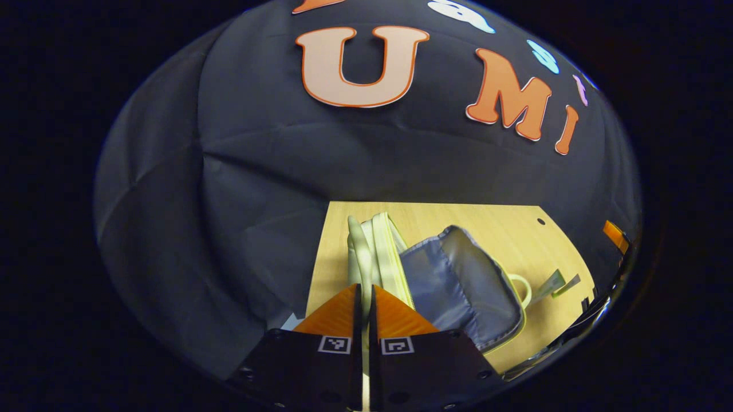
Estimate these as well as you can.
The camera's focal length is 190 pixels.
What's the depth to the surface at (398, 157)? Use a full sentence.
The range from the camera to the surface at (398, 157) is 56.4 cm.
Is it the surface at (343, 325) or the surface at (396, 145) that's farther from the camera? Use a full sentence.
Comparing how far the surface at (343, 325) and the surface at (396, 145) are from the camera, the farther is the surface at (396, 145).
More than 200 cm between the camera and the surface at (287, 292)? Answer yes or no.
No
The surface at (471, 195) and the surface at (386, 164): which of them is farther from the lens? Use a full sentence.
Of the surface at (471, 195) and the surface at (386, 164), the one with the larger depth is the surface at (471, 195).
